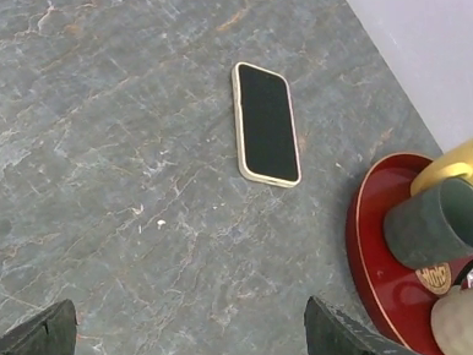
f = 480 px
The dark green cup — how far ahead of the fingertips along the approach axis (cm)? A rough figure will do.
26 cm

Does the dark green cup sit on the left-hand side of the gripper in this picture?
no

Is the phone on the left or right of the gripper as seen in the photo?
right

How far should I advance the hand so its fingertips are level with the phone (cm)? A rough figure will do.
37 cm

